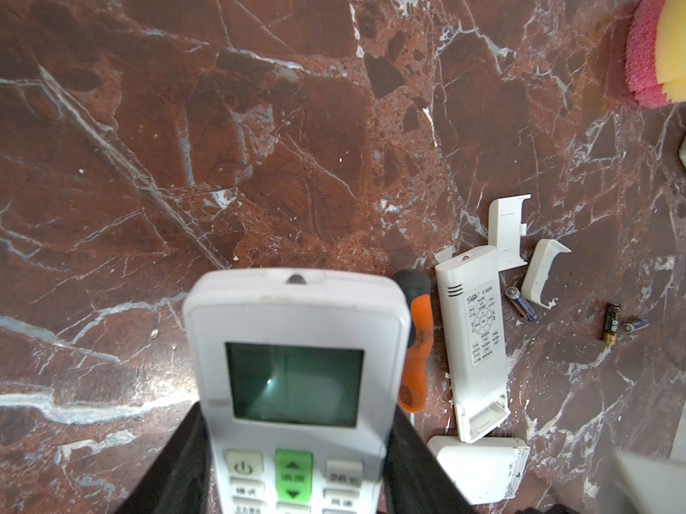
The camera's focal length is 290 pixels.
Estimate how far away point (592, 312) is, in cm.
31.7
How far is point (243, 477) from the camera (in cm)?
8.8
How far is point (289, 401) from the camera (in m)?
0.077
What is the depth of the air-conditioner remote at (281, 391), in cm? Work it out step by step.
Real size ≈ 5.3 cm
Opposite edges: (198, 391), (398, 391)
Size in pixels = 398 − 198 = 200 px
Depth = focal length × real size ÷ size in pixels = 290 × 5.3 ÷ 200 = 7.7 cm
